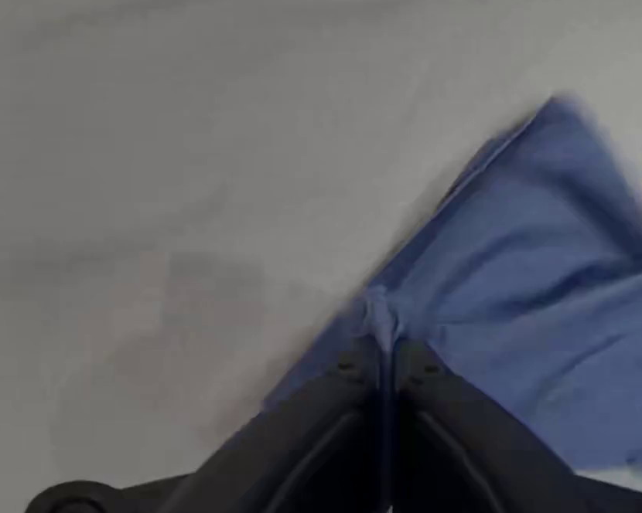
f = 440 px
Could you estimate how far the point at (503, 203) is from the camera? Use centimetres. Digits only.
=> 27.9
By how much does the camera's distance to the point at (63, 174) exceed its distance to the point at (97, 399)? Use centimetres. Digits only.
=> 3.9
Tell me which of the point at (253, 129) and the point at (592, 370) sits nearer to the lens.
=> point at (592, 370)
